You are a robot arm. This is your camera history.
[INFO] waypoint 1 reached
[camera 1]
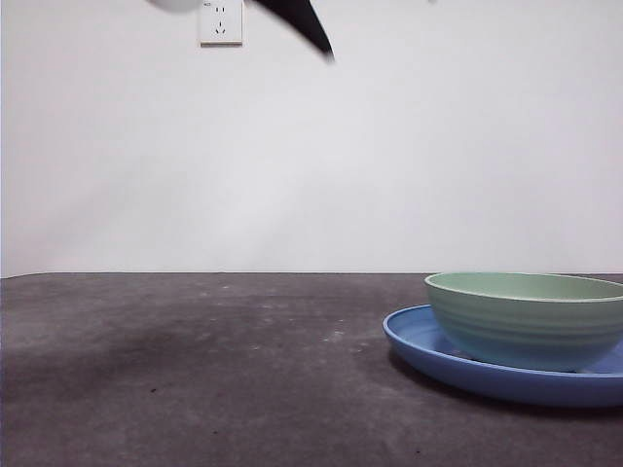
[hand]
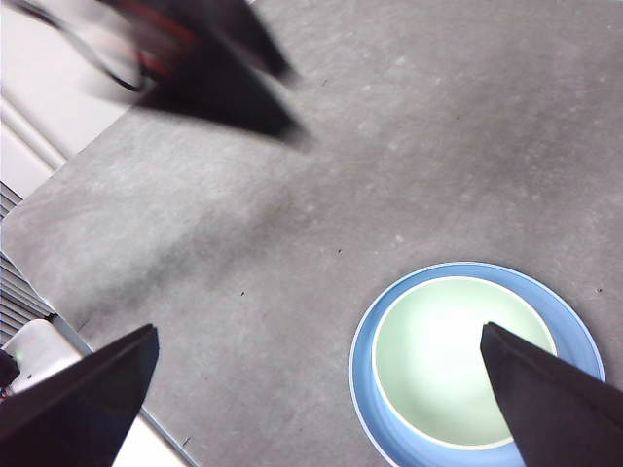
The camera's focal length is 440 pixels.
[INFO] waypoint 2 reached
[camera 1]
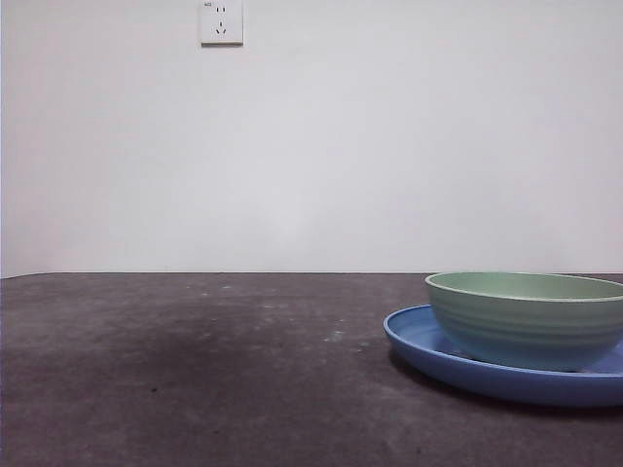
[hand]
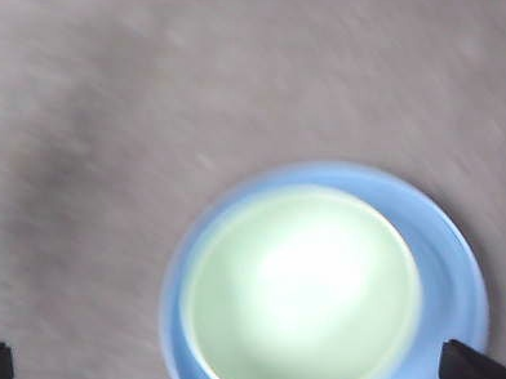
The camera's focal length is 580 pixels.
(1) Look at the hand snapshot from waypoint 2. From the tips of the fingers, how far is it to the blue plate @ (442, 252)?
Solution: approx. 28.1 cm
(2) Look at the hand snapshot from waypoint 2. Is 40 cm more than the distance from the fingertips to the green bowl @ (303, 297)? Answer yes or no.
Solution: yes
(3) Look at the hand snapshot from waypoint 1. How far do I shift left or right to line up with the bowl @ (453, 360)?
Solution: right 12.1 cm
